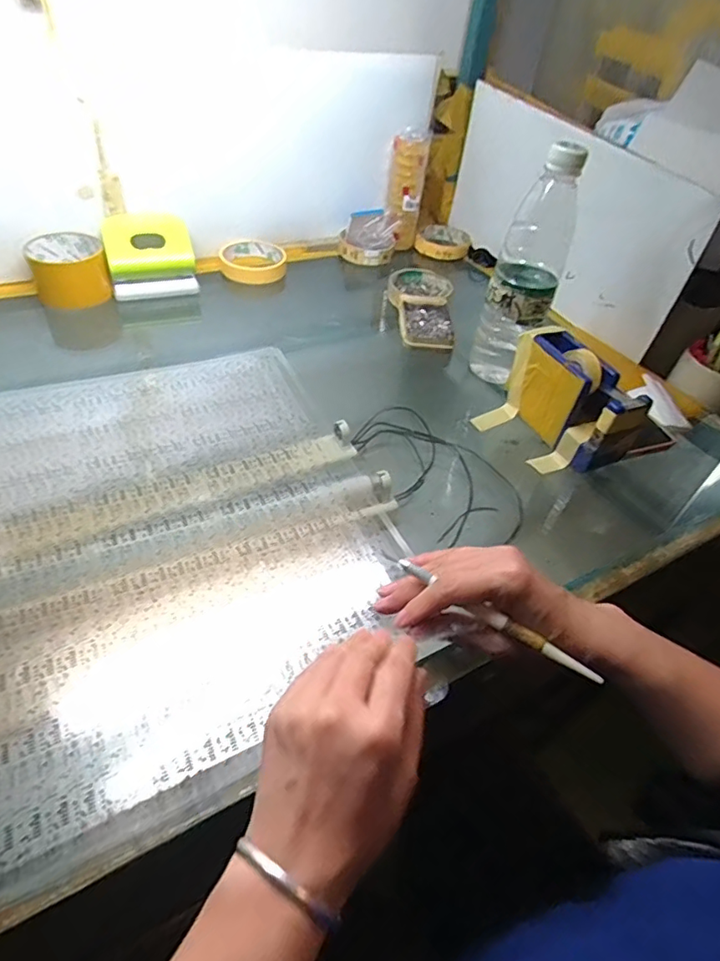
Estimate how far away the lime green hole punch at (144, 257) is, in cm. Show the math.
Edges: (105, 257), (195, 257)
Physical size ≈ 11.0 cm
Size in pixels = 195 - 105 = 90 px
Focal length ≈ 540 px
Distance = focal length × physical size / size in pixels = 540 × 11.0 / 90 = 66.0 cm
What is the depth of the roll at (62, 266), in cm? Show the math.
Edges: (29, 270), (108, 270)
Physical size ≈ 9.3 cm
Size in pixels = 108 - 29 = 79 px
Distance = focal length × physical size / size in pixels = 540 × 9.3 / 79 = 63.6 cm
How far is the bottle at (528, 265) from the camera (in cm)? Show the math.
Edges: (573, 141), (489, 384)
Physical size ≈ 25.5 cm
Size in pixels = √((573 - 489)² + (384 - 141)²) = 257 px
Distance = focal length × physical size / size in pixels = 540 × 25.5 / 257 = 53.6 cm
